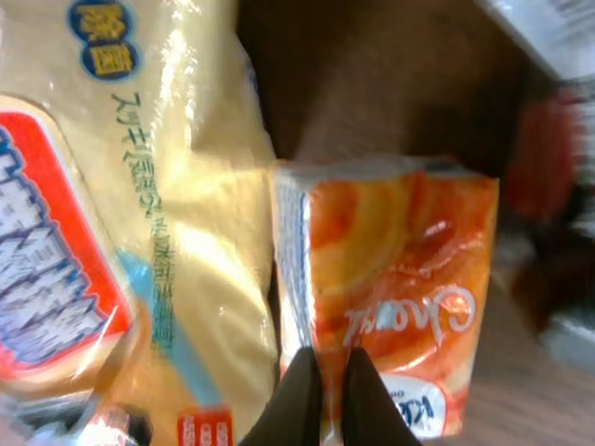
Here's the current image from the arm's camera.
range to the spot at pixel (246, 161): 12 centimetres
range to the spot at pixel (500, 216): 10 centimetres
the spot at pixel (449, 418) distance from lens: 9 centimetres
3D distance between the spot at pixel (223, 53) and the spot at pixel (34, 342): 11 centimetres
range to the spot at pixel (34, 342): 13 centimetres
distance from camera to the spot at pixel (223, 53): 9 centimetres
